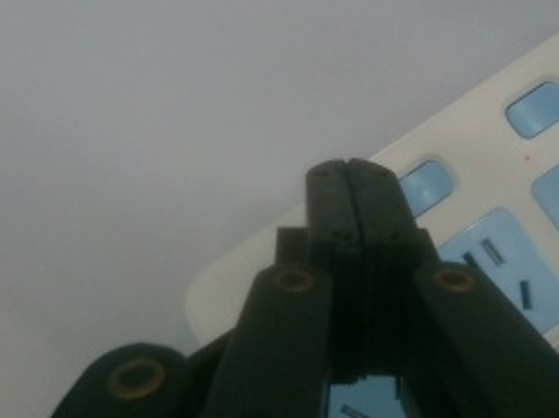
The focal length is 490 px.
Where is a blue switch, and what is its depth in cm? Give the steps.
Pixel: (542, 107)
Edge pixels: (528, 93), (549, 125)
Span in the image = √((549 - 528)² + (125 - 93)²) = 38 px
True span ≈ 1.1 cm
Depth = focal length · true span / span in the image = 490 · 1.1 / 38 = 14.2 cm
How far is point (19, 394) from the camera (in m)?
0.162
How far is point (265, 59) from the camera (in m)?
0.179
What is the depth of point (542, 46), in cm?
14.6
